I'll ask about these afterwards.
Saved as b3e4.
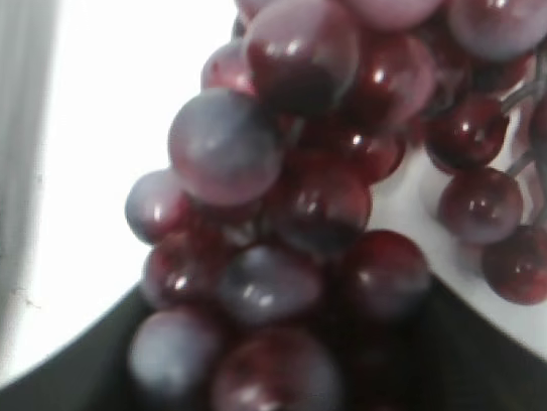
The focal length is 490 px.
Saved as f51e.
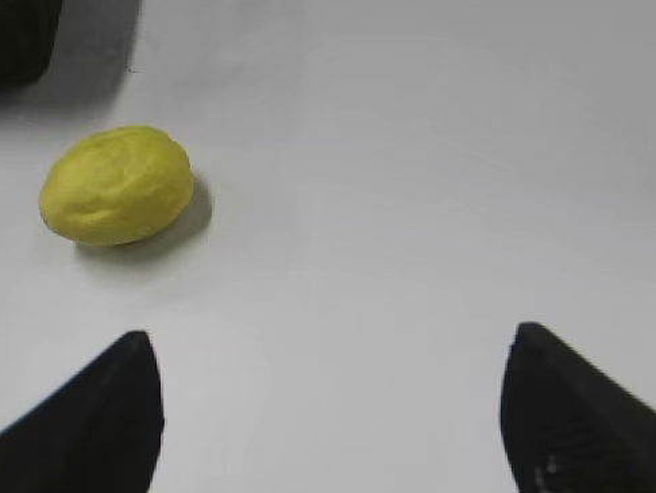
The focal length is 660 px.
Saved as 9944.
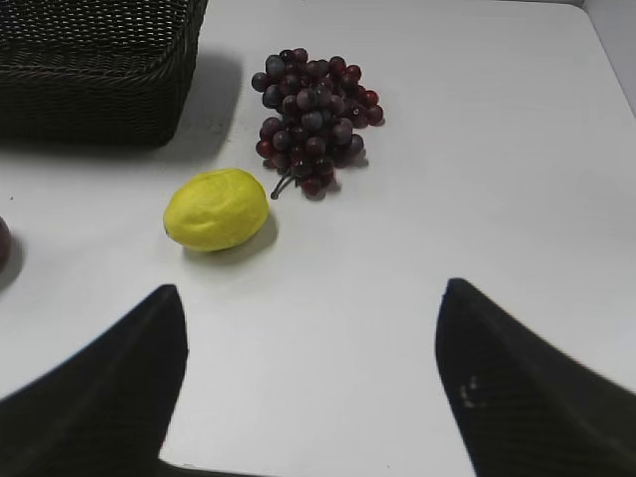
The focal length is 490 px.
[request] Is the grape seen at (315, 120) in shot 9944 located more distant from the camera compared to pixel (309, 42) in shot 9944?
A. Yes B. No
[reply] B. No
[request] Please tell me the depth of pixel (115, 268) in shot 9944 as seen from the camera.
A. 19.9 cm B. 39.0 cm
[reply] B. 39.0 cm
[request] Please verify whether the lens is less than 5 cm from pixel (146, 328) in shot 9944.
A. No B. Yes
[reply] A. No
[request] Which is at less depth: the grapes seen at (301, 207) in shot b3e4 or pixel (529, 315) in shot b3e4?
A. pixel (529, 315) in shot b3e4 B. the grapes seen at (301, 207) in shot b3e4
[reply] B. the grapes seen at (301, 207) in shot b3e4
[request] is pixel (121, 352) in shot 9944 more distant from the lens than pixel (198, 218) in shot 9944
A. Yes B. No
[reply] B. No
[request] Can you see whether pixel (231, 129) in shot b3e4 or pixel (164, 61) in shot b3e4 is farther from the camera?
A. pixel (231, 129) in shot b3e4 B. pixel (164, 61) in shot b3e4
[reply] B. pixel (164, 61) in shot b3e4
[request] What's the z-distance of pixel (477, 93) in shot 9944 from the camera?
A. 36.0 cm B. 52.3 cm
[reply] B. 52.3 cm
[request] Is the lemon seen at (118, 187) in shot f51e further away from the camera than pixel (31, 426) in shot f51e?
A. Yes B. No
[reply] A. Yes
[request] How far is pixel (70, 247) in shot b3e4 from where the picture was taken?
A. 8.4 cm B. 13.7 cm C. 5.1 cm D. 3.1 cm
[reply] B. 13.7 cm
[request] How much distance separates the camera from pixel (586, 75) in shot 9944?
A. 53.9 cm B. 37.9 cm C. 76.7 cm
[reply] A. 53.9 cm
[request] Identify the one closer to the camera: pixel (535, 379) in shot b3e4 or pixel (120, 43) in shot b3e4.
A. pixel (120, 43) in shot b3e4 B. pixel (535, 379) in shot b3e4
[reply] B. pixel (535, 379) in shot b3e4
